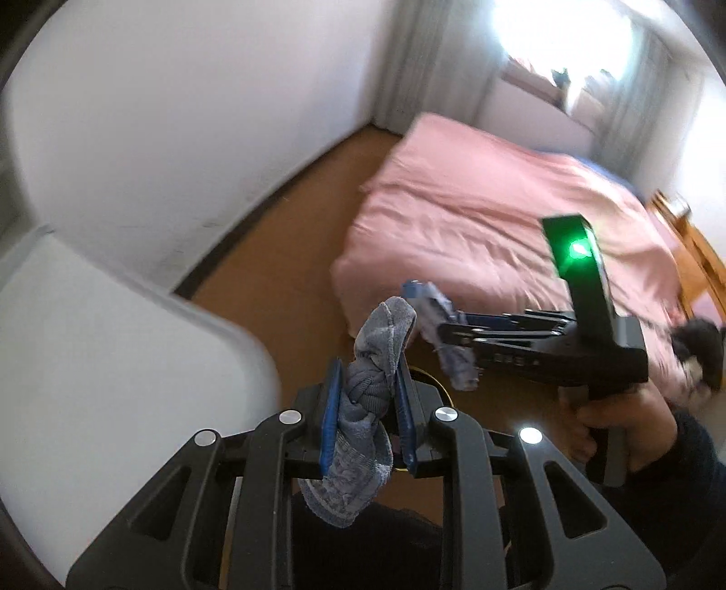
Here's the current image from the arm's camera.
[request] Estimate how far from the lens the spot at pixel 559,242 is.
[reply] about 12.9cm
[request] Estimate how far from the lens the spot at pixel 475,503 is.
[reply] about 4.4cm
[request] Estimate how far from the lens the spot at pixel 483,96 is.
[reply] about 193.7cm
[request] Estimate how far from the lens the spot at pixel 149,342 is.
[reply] about 13.6cm
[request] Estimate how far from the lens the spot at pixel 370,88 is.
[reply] about 191.6cm
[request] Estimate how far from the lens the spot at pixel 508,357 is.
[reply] about 14.6cm
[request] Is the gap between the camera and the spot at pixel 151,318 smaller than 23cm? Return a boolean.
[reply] true
